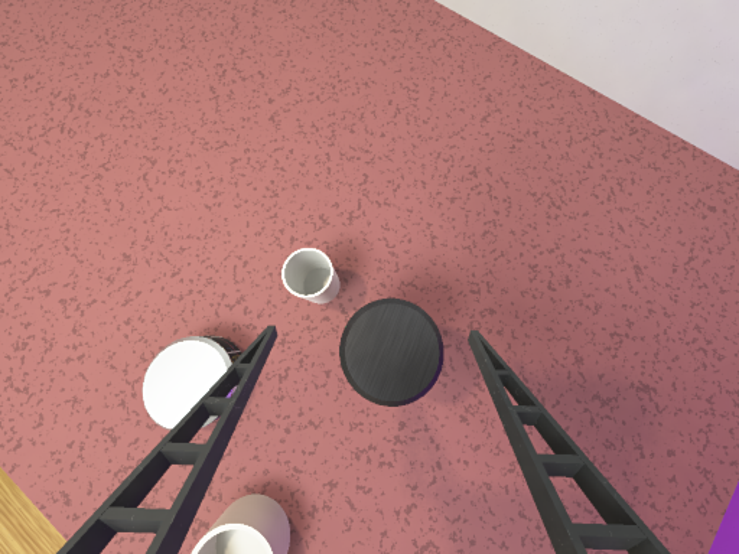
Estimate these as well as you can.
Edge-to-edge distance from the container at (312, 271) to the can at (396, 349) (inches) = 1.5
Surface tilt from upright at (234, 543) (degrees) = 90
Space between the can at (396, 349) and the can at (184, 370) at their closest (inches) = 4.4
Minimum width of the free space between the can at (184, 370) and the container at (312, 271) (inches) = 3.4
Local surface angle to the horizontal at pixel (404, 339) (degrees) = 0
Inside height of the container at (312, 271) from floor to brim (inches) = 2.5
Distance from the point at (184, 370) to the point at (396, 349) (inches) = 8.3
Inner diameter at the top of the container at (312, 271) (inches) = 1.6
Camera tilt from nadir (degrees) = 12
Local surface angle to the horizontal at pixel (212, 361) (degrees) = 1
